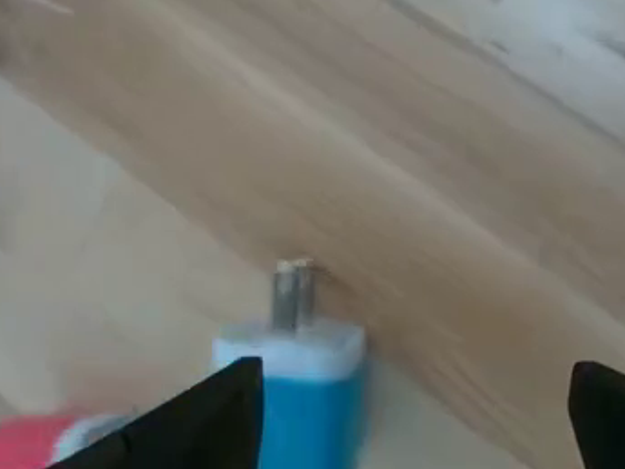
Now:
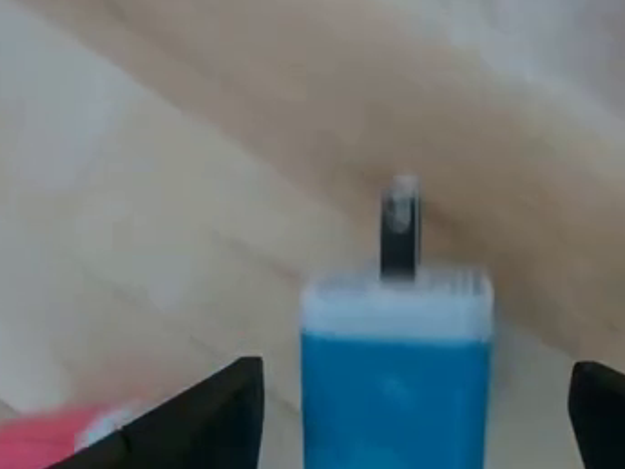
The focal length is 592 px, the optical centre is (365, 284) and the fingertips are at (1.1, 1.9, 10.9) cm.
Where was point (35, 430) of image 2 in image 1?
[30, 428]
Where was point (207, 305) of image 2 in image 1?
[160, 336]
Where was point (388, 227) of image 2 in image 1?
[277, 293]
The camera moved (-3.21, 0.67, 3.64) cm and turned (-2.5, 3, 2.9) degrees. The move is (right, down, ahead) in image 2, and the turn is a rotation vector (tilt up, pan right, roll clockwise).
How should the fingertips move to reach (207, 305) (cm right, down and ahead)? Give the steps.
Same point in image 1: (160, 336)
Lens distortion: small
Without the rotation = (160, 336) rotated by (2.5, -3, -2.9) degrees = (128, 322)
Parallax in x = 128 - 207 = -79 px
Pixels from centre = 128 - 365 = -237 px
Depth = (focal length × move right - pixels from centre × move ahead) / parallax = (592 × (-3.21) - (-237) × 3.64) / (-79) = (-1900.32 - (-862.68)) / (-79) = -1037.64 / (-79) = 13.1 cm
Right of the camera = (x - centre x) × depth / focal length = (207 - 365) × 13.1 / 592 = -3.5 cm
Down from the camera = (y - centre y) × depth / focal length = (305 - 284) × 13.1 / 592 = 0.5 cm
From the fingertips = (right, down, depth) - fingertips = (-3.5, 0.5, 13.1) - (1.1, 1.9, 10.9) = (-4.6, -1.4, 2.2) cm
Between the fingers? no
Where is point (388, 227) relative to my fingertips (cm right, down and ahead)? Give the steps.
Same point in image 1: (277, 293)
Lens distortion: small
Without the rotation = (277, 293) rotated by (2.5, -3, -2.9) degrees = (245, 272)
Parallax in x = 245 - 388 = -143 px
Pixels from centre = 245 - 365 = -120 px
Depth = (focal length × move right - pixels from centre × move ahead) / parallax = (592 × (-3.21) - (-120) × 3.64) / (-143) = (-1900.32 - (-436.8)) / (-143) = -1463.52 / (-143) = 10.2 cm
Right of the camera = (x - centre x) × depth / focal length = (388 - 365) × 10.2 / 592 = 0.4 cm
Down from the camera = (y - centre y) × depth / focal length = (227 - 284) × 10.2 / 592 = -1.0 cm
From the fingertips = (right, down, depth) - fingertips = (0.4, -1.0, 10.2) - (1.1, 1.9, 10.9) = (-0.7, -2.9, -0.7) cm
Between the fingers? no
